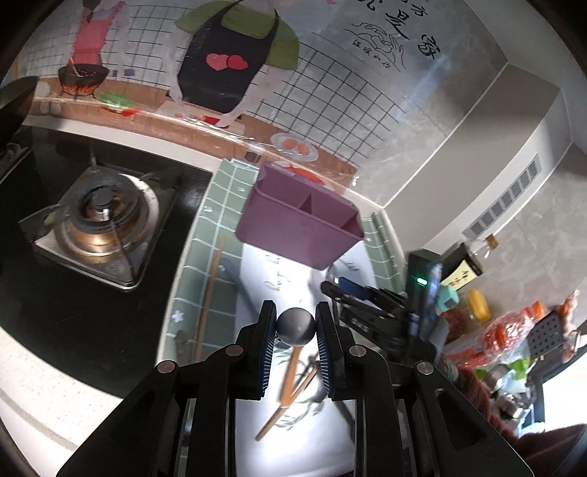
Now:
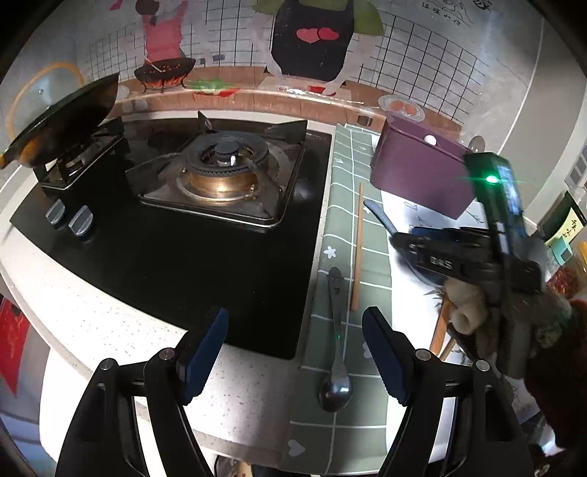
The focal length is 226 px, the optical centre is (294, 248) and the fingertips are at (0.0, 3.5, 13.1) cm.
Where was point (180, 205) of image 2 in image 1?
[61, 258]
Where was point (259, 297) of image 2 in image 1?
[120, 355]
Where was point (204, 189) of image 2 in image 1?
[81, 241]
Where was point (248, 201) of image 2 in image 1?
[114, 259]
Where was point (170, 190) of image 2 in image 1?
[55, 238]
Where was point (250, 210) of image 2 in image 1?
[114, 270]
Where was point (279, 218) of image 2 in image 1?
[136, 281]
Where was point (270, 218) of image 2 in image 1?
[129, 281]
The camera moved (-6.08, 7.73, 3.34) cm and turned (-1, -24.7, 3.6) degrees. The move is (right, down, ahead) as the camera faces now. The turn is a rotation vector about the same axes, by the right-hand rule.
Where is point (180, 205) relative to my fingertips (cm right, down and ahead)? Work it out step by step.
Same point in image 1: (61, 258)
Lens distortion: too large to triangulate
Estimated depth ≈ 24.8 cm
Right of the camera ≈ -13.9 cm
Down from the camera ≈ -5.2 cm
From the fingertips = (right, down, depth) − fingertips = (-13.9, -5.2, 24.8) − (0.0, 3.5, 13.1) = (-13.9, -8.7, 11.7) cm
Would closing now pinch that exact spot? no
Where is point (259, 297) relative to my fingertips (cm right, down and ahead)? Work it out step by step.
Same point in image 1: (120, 355)
Lens distortion: too large to triangulate
Estimated depth ≈ 20.1 cm
Right of the camera ≈ -3.2 cm
Down from the camera ≈ 4.5 cm
From the fingertips = (right, down, depth) − fingertips = (-3.2, 4.5, 20.1) − (0.0, 3.5, 13.1) = (-3.2, 1.0, 7.0) cm
Would closing now pinch that exact spot? no
